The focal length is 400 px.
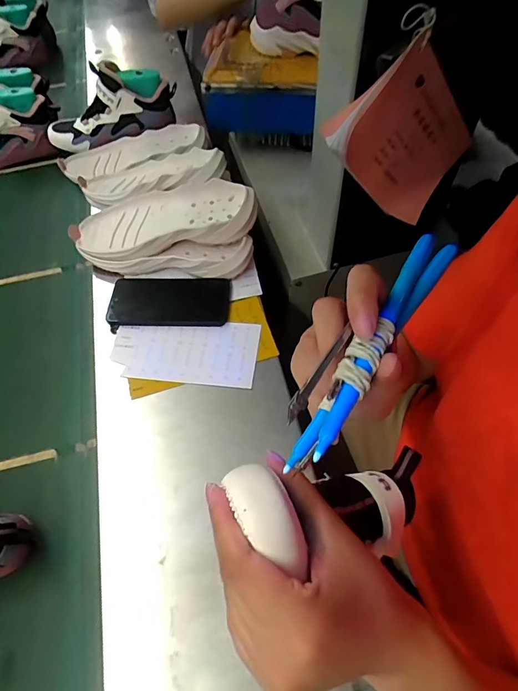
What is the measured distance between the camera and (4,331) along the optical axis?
59.7 cm

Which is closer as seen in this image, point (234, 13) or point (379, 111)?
point (379, 111)

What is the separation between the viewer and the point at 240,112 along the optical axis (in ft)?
2.532

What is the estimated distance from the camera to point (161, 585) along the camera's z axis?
1.292ft

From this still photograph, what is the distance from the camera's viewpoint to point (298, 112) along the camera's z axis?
2.444 feet

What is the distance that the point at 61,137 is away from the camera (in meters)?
0.707

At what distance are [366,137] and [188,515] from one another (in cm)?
44.0

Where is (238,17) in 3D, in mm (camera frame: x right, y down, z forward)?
(-35, -556, 678)

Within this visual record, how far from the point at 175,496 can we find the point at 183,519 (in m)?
0.025

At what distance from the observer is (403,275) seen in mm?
236

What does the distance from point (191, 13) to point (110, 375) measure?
710 millimetres

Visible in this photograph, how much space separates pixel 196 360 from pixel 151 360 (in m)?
0.058

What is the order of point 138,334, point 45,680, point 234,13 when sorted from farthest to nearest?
point 234,13
point 138,334
point 45,680

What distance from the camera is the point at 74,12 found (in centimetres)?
114.6

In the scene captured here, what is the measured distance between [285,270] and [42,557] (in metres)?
0.497

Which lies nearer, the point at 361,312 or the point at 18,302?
the point at 361,312

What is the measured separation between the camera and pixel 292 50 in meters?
0.633

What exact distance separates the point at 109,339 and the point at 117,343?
0.058ft

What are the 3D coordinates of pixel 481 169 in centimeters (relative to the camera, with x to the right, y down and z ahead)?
(44.1, -35.0, 79.4)

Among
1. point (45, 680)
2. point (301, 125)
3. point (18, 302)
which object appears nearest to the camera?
point (45, 680)

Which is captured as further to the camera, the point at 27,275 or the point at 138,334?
the point at 27,275

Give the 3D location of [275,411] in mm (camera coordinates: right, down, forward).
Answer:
(20, 78, 472)

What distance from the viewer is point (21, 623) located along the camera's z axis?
40.9cm
